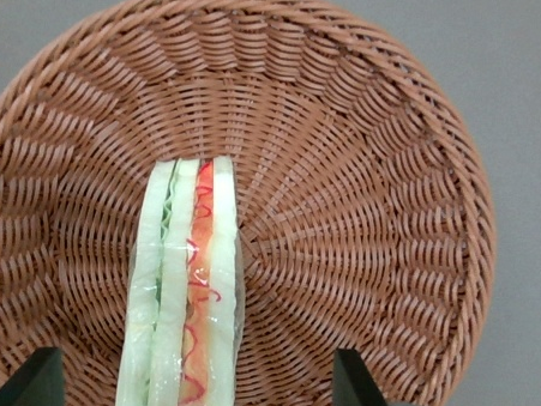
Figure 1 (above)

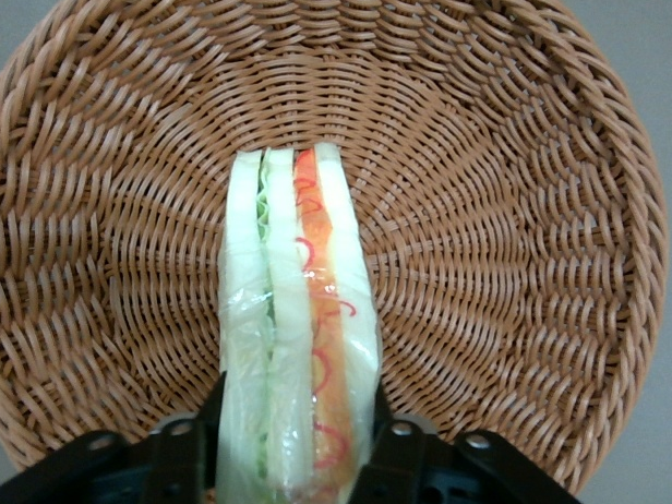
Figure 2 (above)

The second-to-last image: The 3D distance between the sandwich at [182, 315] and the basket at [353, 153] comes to 14.7 cm.
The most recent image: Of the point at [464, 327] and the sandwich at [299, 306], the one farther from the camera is the point at [464, 327].
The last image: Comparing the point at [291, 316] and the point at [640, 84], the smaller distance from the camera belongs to the point at [291, 316].
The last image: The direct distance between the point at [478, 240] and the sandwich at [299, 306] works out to 11.1 cm.
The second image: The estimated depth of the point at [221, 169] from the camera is 21.0 cm.
